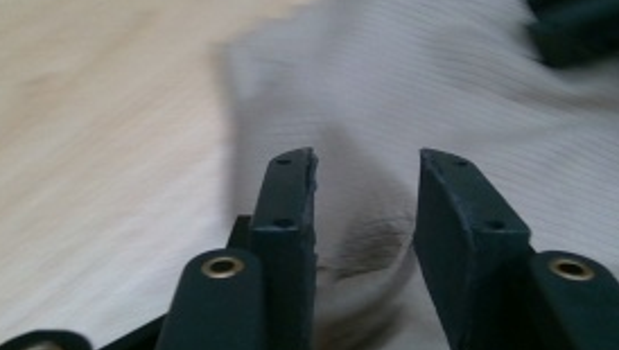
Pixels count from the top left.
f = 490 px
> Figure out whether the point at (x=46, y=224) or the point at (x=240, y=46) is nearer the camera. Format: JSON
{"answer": "point at (x=46, y=224)"}
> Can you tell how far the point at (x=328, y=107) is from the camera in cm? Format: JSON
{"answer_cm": 17.7}
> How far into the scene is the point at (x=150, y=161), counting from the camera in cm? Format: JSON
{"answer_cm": 16.7}
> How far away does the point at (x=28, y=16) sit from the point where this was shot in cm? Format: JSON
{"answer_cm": 19.6}
